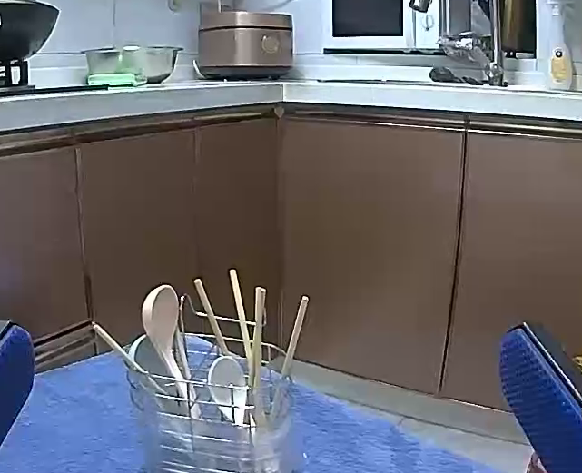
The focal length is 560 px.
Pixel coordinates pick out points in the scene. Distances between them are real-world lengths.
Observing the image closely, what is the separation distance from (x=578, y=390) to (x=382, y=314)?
4.033ft

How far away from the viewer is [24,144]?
0.728 meters

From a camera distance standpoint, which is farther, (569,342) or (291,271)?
(291,271)

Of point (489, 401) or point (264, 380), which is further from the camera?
point (489, 401)

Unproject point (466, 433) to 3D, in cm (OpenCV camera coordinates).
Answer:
(42.2, 48.4, 124.9)

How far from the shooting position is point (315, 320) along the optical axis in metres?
1.408

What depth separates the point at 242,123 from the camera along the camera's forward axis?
117.6 centimetres

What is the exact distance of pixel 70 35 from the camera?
53.63 inches

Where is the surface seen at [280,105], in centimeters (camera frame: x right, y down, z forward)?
(-2.5, -30.7, 129.0)

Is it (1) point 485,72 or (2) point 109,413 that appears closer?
(2) point 109,413

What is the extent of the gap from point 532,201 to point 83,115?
0.846 metres

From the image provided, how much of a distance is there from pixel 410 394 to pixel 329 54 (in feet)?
3.629

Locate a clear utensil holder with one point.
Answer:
(218, 428)

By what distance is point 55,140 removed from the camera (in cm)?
77.6

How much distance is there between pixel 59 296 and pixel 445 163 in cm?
78.7

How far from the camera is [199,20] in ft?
5.850

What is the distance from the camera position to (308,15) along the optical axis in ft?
5.830

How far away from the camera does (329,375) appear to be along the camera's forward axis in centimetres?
142.9
